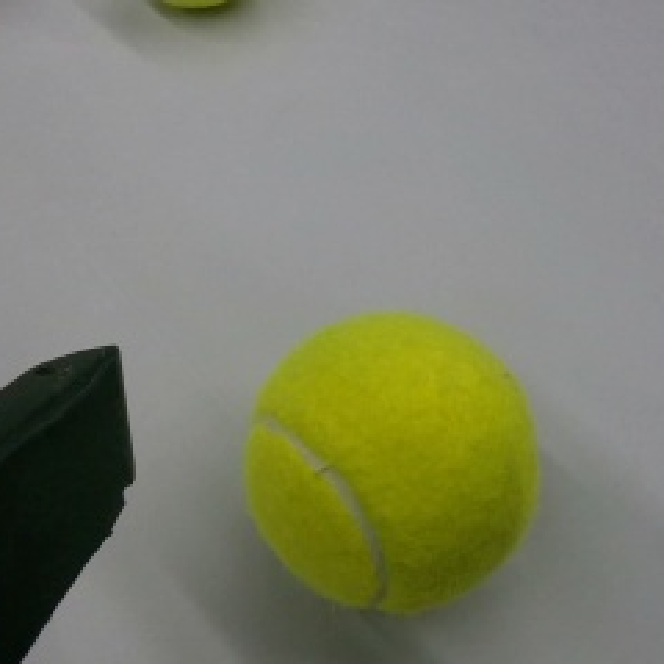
The true width of the yellow tennis ball at x=394, y=455 is 6.0 cm.
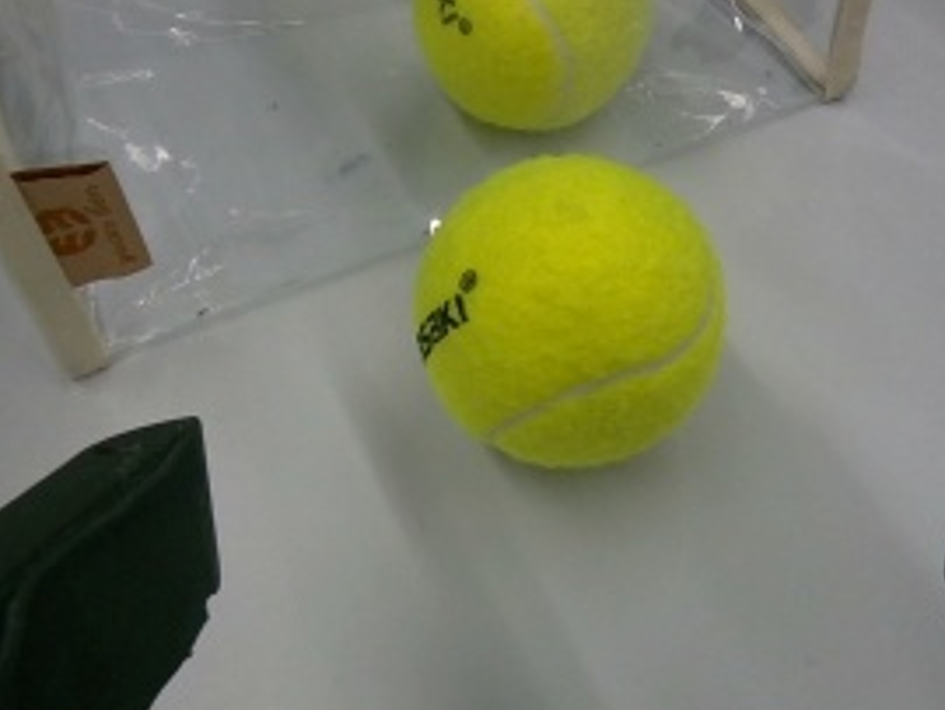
The true width of the brown tag is 1.7 cm.
